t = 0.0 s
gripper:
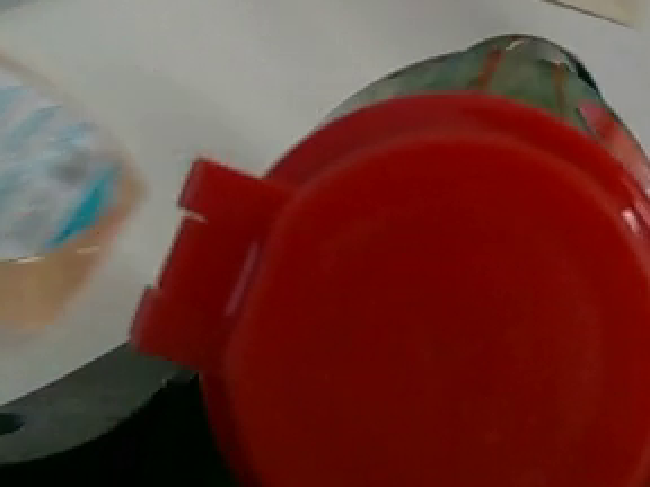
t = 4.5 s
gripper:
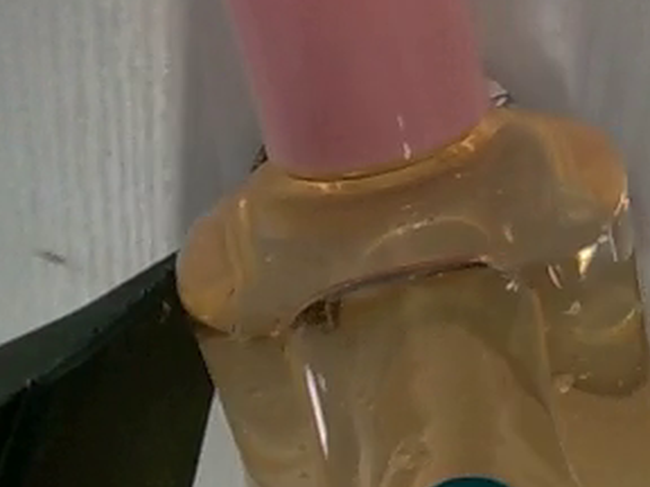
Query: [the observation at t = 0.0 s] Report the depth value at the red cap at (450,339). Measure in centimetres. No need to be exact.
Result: 7
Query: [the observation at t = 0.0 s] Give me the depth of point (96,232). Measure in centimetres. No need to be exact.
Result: 31
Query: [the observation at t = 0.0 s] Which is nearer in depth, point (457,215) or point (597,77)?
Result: point (457,215)
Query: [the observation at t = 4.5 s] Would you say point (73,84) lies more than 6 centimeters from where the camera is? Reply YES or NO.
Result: YES
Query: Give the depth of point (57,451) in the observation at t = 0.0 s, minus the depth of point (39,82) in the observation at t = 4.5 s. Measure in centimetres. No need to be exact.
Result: -8
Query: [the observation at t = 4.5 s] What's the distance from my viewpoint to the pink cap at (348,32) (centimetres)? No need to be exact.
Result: 11
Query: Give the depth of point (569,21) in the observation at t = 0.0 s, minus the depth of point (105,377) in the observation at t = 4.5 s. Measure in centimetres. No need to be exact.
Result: 43
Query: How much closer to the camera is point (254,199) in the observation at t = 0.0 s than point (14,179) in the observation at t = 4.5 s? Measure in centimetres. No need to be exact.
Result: 8
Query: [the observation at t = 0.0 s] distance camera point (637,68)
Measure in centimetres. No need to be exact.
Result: 54
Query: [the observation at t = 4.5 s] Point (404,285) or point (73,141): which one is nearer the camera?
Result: point (404,285)
